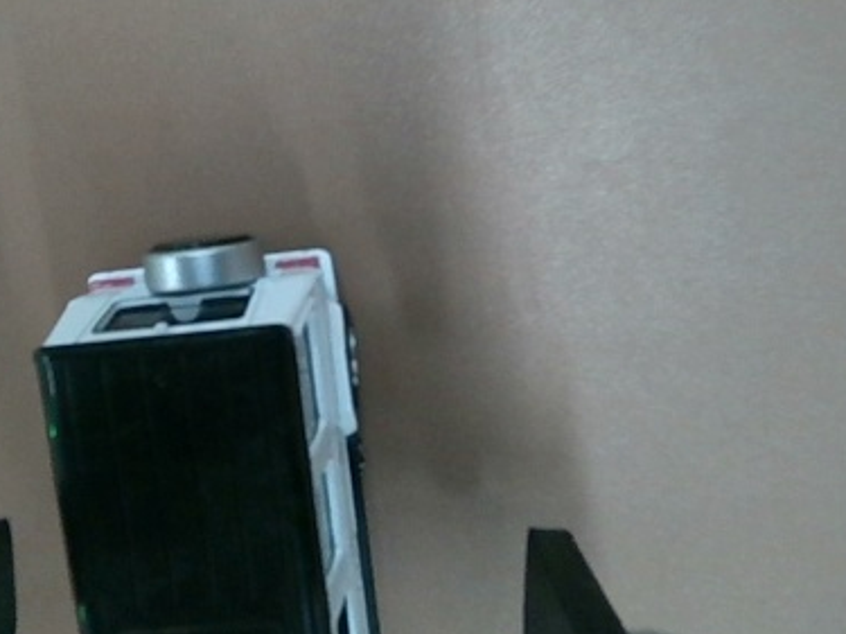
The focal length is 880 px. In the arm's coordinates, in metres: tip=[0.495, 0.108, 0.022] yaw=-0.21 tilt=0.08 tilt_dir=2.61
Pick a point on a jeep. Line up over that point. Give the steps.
Jeep: pixel (213, 511)
Where the gripper would land: (277, 549)
Gap right in the picture ~ -0.006 m
Gap up in the picture ~ 0.018 m
Picture right, in the arm's axes = (cos(yaw), sin(yaw)) = (cos(-0.21), sin(-0.21)) = (0.978, -0.208)
Picture up, in the arm's axes = (-sin(yaw), cos(yaw)) = (0.208, 0.978)
Move = gap right * picture right + gap up * picture up = -0.006 * (0.978, -0.208) + 0.018 * (0.208, 0.978) = (-0.002, 0.019) m
Goal = tip + move = (0.495, 0.108) + (-0.002, 0.019) = (0.493, 0.127) m
Distance to move = sqrt((-0.002)**2 + 0.019**2) = 0.019 m
Lined up before the move (within 0.02 m)? 0.019 < 0.02, so yes
